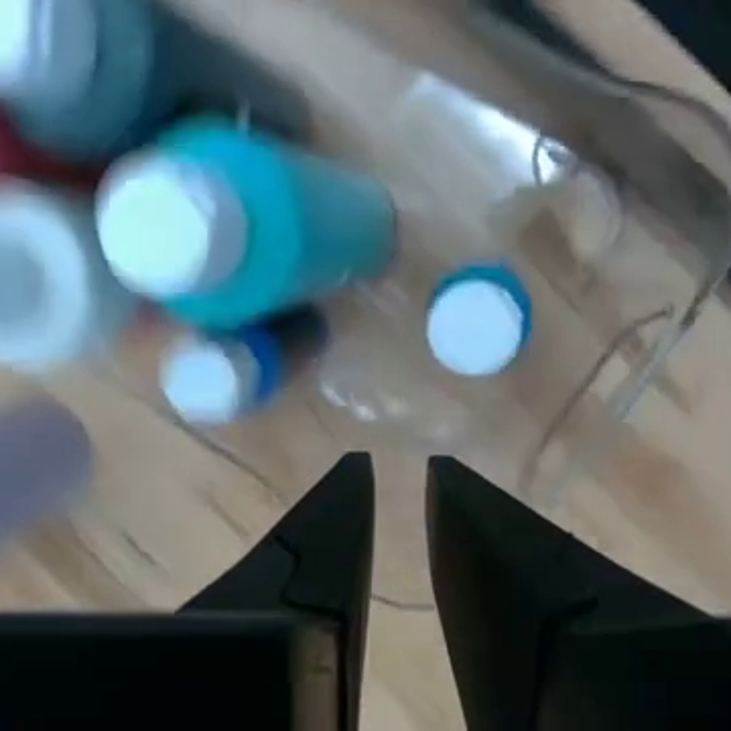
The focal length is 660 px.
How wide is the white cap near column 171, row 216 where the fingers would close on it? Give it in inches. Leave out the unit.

1.3

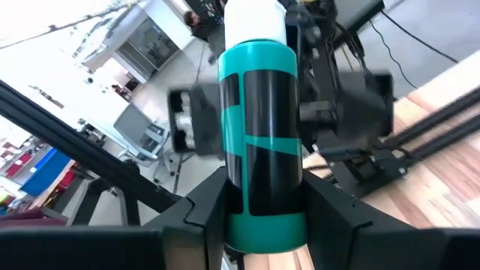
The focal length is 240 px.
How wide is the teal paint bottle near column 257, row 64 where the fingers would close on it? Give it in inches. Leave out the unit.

1.2

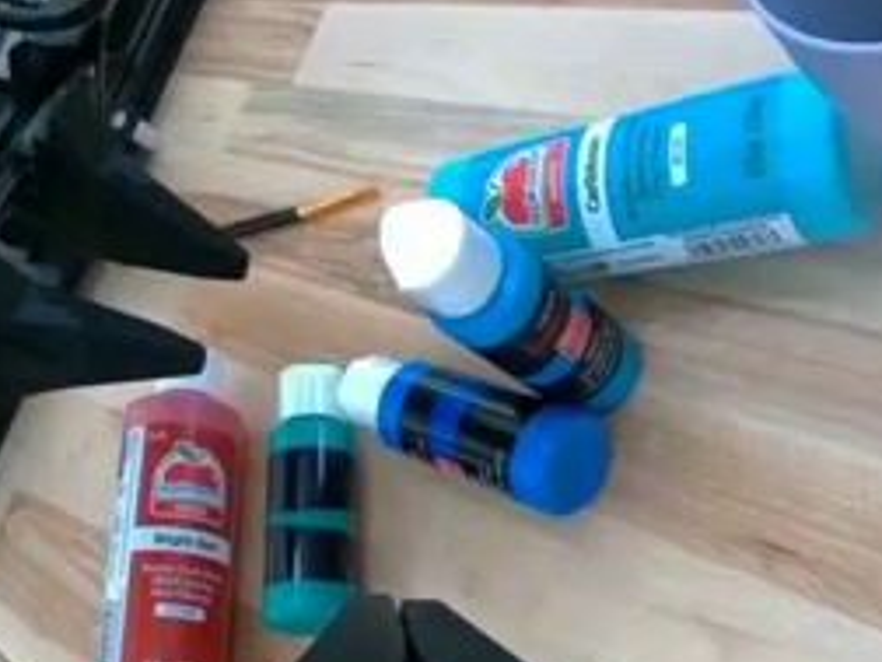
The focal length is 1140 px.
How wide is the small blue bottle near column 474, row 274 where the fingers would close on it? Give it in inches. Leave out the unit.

1.2

